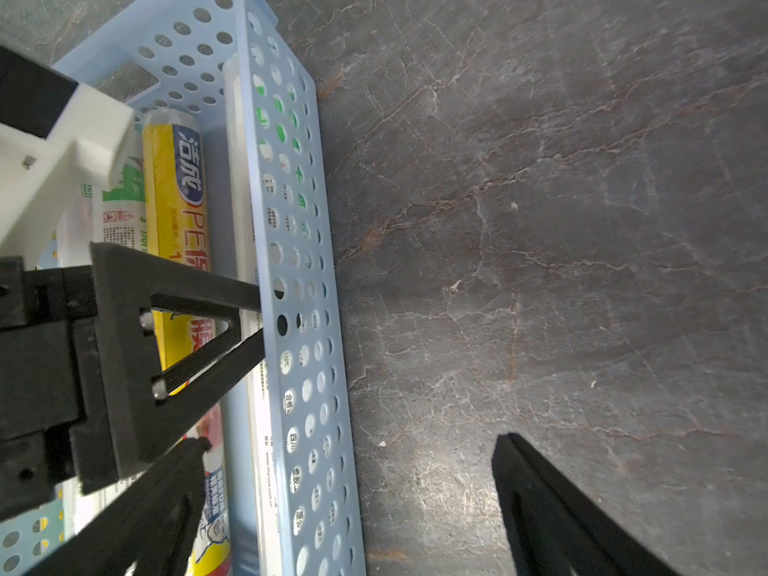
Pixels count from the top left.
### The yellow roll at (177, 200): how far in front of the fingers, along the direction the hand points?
157 mm

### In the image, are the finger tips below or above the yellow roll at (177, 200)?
below

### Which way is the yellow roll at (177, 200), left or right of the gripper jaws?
left

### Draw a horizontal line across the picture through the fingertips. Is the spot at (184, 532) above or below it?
below

